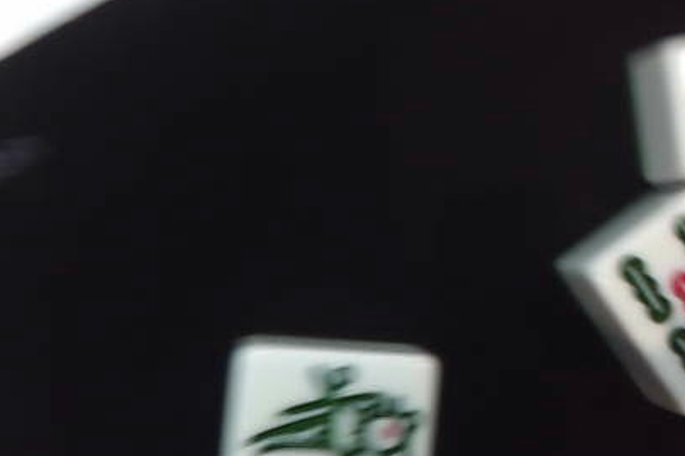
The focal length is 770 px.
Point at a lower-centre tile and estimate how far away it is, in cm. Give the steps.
Pixel: (328, 419)
Edges: (224, 418), (434, 430)
Size in the image = sqrt((434 - 224)^2 + (430 - 418)^2) = 210 px
Physical size: about 4.6 cm
Distance from the camera = focal length * physical size / size in the image = 770 * 4.6 / 210 = 16.9 cm
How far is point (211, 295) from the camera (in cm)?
18.8
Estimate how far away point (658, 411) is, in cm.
19.9
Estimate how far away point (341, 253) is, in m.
0.191
